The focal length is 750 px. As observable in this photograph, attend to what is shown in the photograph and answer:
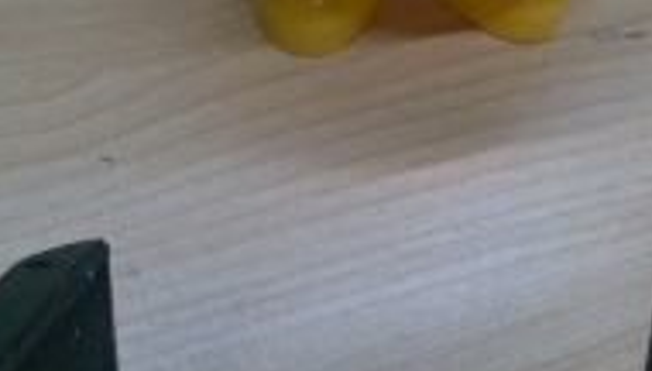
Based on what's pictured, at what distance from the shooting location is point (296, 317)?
0.157 m

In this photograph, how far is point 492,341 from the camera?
160 mm

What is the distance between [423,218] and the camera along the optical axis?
0.176 meters

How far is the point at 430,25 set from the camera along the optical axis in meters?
0.212

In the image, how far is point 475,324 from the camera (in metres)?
0.161

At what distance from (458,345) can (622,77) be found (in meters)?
0.100

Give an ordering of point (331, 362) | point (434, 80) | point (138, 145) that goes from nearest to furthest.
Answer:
point (331, 362) < point (138, 145) < point (434, 80)

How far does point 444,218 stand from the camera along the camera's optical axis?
17.6 cm

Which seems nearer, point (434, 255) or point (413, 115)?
point (434, 255)

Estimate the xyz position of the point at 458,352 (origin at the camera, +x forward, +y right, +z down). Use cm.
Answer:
(15.7, 2.8, 3.6)

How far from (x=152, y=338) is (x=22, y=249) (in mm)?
35

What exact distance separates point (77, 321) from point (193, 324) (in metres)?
0.071

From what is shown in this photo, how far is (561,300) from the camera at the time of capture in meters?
0.168

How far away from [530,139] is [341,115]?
49 millimetres

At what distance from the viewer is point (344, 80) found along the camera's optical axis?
19.6cm

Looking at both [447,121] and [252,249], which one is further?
[447,121]

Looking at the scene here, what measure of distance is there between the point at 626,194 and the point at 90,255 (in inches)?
5.62

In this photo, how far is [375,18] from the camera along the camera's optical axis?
0.211 metres

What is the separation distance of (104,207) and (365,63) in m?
0.079

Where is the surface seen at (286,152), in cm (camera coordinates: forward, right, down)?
(18.1, -1.0, -0.8)

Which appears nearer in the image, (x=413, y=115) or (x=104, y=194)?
(x=104, y=194)

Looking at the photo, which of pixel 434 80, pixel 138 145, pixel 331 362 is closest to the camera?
pixel 331 362

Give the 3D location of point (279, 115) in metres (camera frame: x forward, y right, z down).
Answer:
(0.187, -0.012, -0.017)
